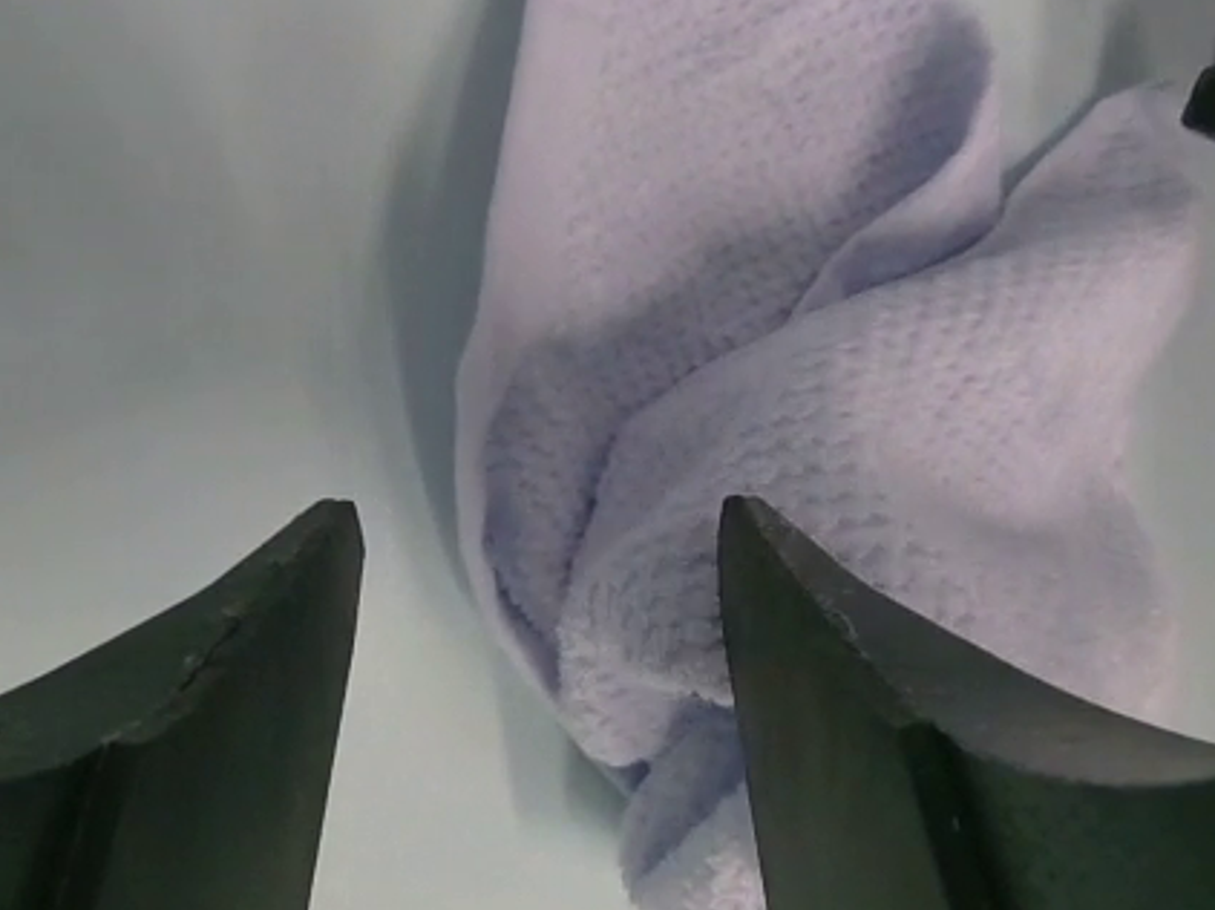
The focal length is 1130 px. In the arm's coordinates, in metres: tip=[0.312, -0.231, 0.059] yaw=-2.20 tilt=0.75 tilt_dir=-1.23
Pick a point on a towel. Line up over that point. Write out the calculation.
Towel: at (778, 277)
Where the gripper would land: (400, 423)
Error right in the image ≈ 0.076 m
Error up in the image ≈ 0.018 m
Image right, in the arm's axes = (cos(yaw), sin(yaw)) = (cos(-2.20), sin(-2.20)) = (-0.589, -0.808)
Image up, in the arm's axes = (-sin(yaw), cos(yaw)) = (0.808, -0.589)
Move = error right · image right + error up · image up = 0.076 · (-0.589, -0.808) + 0.018 · (0.808, -0.589) = (-0.030, -0.072) m
New position = tip + move = (0.312, -0.231) + (-0.030, -0.072) = (0.282, -0.303) m
Distance to move = √((-0.030)² + (-0.072)²) = 0.078 m
Lined up already (within 0.02 m)? 0.078 ≥ 0.02, so no
